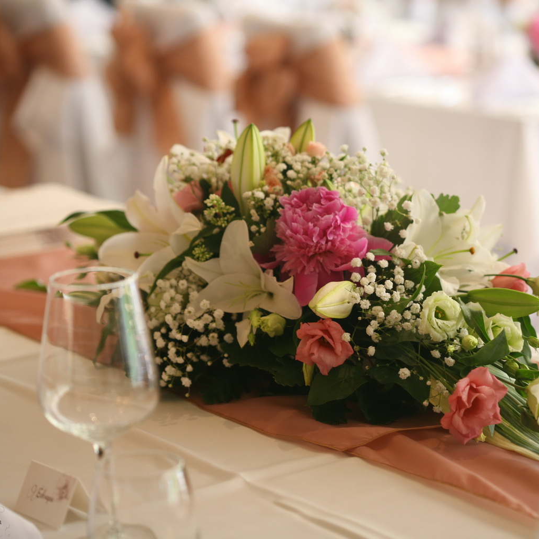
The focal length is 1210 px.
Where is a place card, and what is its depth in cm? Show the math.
Location: (50, 495)
Opposite edges: (21, 490), (87, 501)
Apparent size = sqrt((87 - 21)^2 + (501 - 490)^2) = 67 px
Physical size: about 6.0 cm
Distance = focal length * physical size / apparent size = 1210 * 6.0 / 67 = 108.4 cm
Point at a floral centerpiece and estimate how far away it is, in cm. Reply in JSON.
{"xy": [334, 291], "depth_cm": 111.4}
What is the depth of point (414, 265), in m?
1.135
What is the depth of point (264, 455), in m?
1.133
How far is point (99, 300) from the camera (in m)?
1.004
